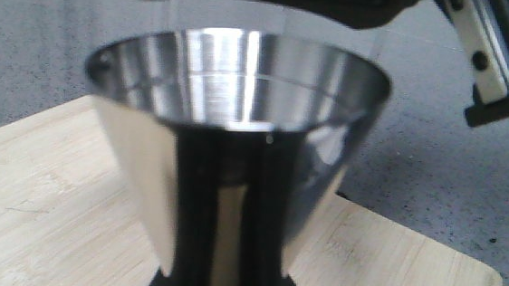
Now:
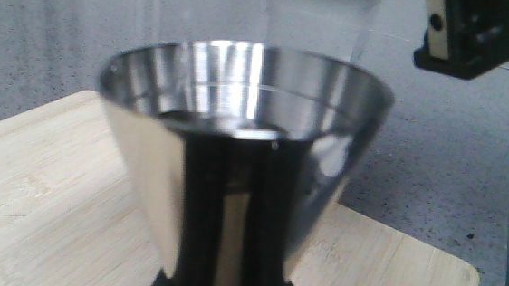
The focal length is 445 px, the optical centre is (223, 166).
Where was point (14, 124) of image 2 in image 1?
[36, 121]
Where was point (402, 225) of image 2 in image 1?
[423, 228]
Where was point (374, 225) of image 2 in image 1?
[395, 228]
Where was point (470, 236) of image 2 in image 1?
[492, 240]
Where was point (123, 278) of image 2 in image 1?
[145, 275]
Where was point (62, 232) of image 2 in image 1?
[84, 228]
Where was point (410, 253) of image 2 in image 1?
[432, 257]
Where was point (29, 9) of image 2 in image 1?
[50, 8]
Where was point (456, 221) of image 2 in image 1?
[478, 225]
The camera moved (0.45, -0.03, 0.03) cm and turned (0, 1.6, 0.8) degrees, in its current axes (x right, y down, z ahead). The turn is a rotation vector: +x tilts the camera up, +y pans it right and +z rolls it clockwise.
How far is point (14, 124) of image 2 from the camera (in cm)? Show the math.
In image 1: (36, 121)
Lens distortion: small
With the camera's turn undone = (36, 121) rotated by (0, -1.6, -0.8) degrees = (21, 123)
Shift in x = 21 - 14 = 7 px, too small to triangulate
Estimated depth ~ 28.0 cm
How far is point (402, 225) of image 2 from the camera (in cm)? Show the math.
In image 1: (423, 228)
Lens distortion: small
With the camera's turn undone = (423, 228) rotated by (0, -1.6, -0.8) degrees = (409, 225)
Shift in x = 409 - 402 = 7 px, too small to triangulate
Estimated depth ~ 27.9 cm
